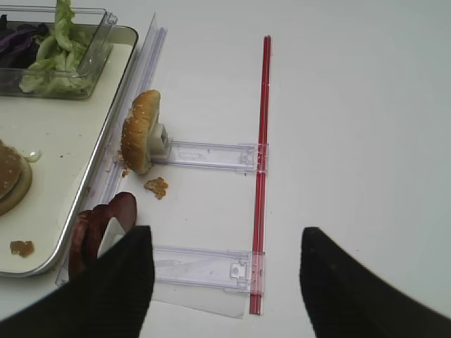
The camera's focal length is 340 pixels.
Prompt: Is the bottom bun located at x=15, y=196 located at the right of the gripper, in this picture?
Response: no

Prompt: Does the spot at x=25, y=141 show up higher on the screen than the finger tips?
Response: Yes.

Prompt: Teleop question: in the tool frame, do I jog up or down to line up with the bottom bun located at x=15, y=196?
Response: The gripper should go down.

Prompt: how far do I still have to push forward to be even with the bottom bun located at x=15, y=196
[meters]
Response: Looks like 0.222 meters.

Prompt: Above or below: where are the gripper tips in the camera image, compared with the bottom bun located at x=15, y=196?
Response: The gripper tips appear below the bottom bun located at x=15, y=196 in the camera image.

